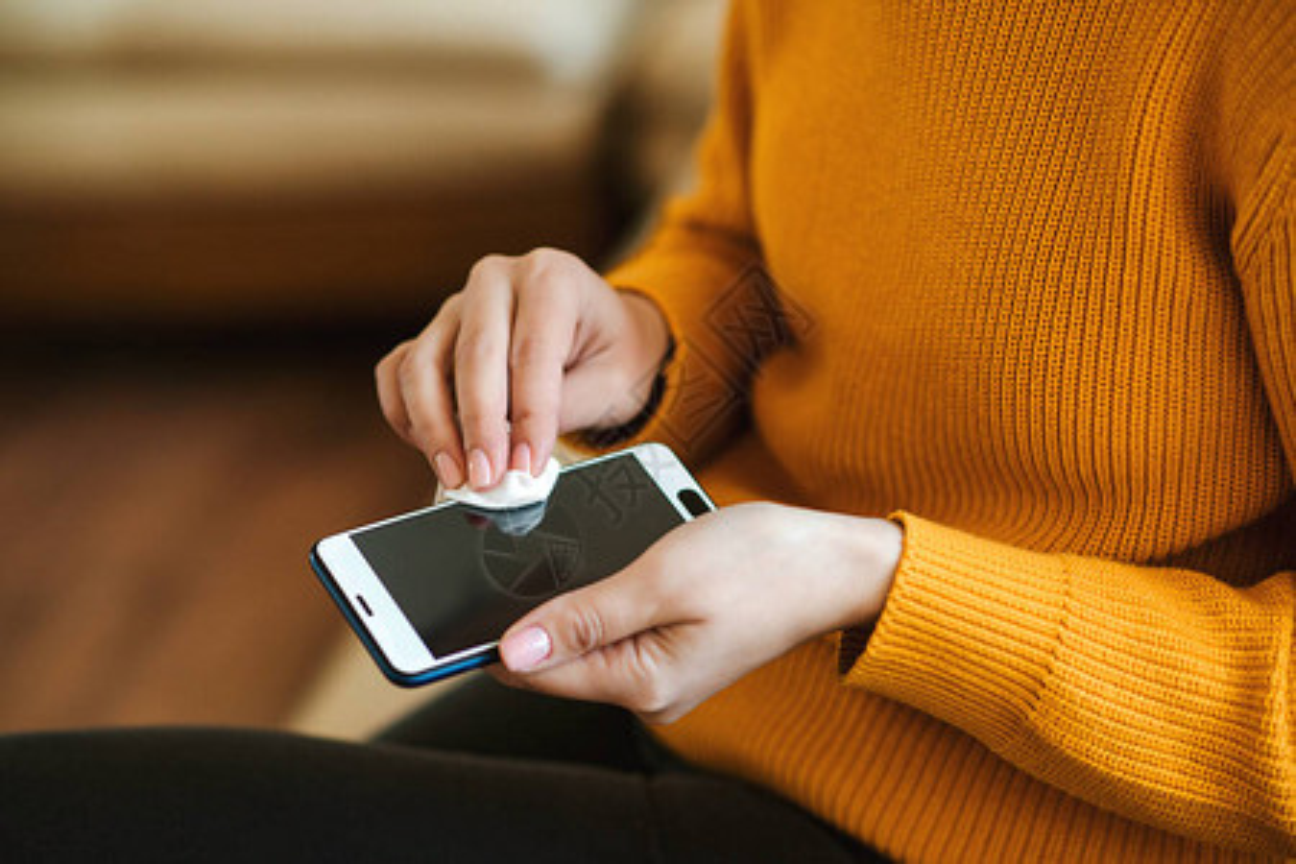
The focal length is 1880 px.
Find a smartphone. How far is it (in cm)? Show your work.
Position in the image: (496, 560)
Edges: (347, 617), (695, 482)
Apparent size = √((695 − 347)² + (617 − 482)²) = 373 px
Physical size ≈ 13.8 cm
Depth = focal length × physical size ÷ apparent size = 1880 × 13.8 ÷ 373 = 69.6 cm
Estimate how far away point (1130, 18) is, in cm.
65.5
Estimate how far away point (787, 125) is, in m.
0.788
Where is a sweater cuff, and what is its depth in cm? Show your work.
Position in the image: (963, 632)
Edges: (911, 704), (1020, 551)
Apparent size = √((1020 − 911)² + (704 − 551)²) = 188 px
Physical size ≈ 6.6 cm
Depth = focal length × physical size ÷ apparent size = 1880 × 6.6 ÷ 188 = 66.0 cm
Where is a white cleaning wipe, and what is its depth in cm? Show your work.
Position in the image: (508, 491)
Edges: (439, 496), (557, 479)
Apparent size = √((557 − 439)² + (496 − 479)²) = 119 px
Physical size ≈ 4.4 cm
Depth = focal length × physical size ÷ apparent size = 1880 × 4.4 ÷ 119 = 69.5 cm
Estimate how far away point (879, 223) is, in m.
0.729
